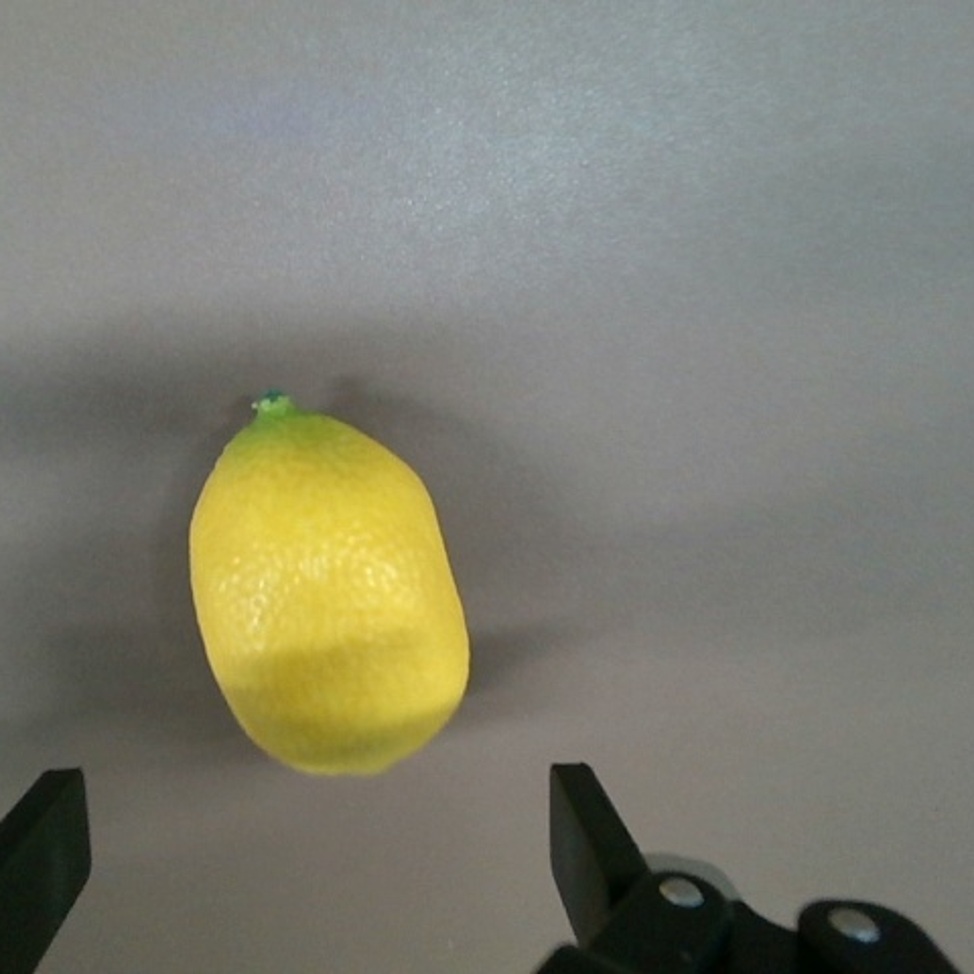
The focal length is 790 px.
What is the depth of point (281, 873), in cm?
24.4
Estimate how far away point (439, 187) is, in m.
0.19
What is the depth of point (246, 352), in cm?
20.0
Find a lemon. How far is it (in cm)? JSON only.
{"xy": [323, 589], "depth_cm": 16.1}
